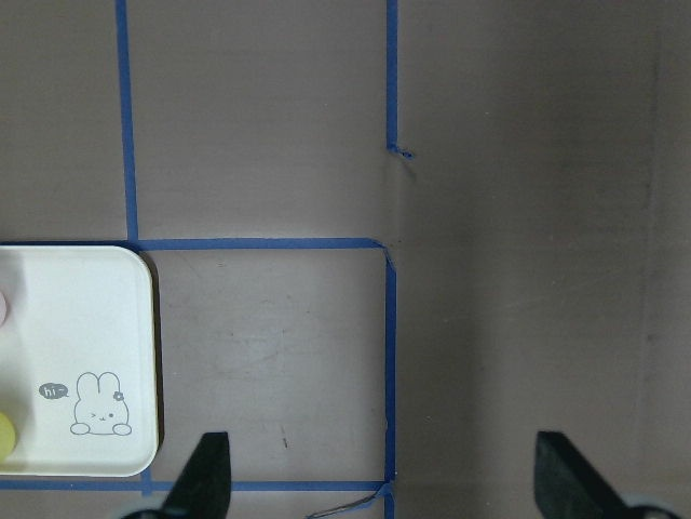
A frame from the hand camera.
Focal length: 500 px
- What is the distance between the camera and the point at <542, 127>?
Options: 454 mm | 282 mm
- 454 mm
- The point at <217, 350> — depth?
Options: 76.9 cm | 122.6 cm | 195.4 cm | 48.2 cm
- 48.2 cm
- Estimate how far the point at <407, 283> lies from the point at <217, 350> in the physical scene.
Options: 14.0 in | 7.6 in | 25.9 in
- 7.6 in
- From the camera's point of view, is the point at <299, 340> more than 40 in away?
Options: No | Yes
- No
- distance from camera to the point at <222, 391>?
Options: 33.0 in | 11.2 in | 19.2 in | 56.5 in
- 19.2 in
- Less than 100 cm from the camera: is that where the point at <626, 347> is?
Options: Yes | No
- Yes
